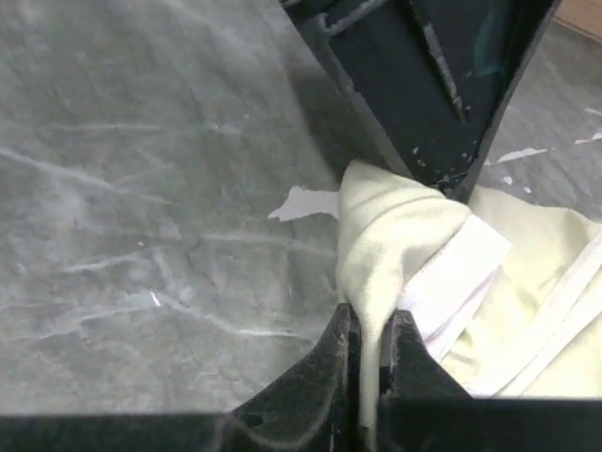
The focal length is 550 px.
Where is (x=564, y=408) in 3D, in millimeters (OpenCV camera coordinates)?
(17, 12, 32)

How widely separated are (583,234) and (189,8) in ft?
0.522

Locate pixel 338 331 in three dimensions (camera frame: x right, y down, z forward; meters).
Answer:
(0.009, 0.024, 0.124)

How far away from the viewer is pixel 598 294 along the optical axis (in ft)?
0.575

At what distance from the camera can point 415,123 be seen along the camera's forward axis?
5.56 inches

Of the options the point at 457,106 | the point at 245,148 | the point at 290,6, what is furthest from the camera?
the point at 245,148

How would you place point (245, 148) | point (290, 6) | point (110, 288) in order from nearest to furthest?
point (290, 6) < point (110, 288) < point (245, 148)

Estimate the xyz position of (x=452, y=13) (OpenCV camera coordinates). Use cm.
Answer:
(3.5, -4.9, 12.3)

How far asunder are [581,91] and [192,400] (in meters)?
0.198

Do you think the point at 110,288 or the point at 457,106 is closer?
the point at 457,106

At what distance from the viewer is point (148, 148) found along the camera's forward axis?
0.177 metres

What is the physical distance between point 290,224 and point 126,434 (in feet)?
0.468

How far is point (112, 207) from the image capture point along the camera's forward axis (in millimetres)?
169

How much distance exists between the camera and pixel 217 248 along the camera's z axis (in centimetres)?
17.0

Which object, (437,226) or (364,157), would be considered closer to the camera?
(437,226)

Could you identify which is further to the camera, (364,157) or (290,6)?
(364,157)

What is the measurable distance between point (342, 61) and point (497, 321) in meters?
0.097

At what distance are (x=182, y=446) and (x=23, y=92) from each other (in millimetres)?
167

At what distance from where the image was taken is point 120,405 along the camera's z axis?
15.0 cm

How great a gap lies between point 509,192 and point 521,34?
0.081 meters

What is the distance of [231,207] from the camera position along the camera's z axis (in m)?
0.176

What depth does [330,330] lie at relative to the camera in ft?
0.415

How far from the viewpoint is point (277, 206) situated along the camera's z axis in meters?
0.179
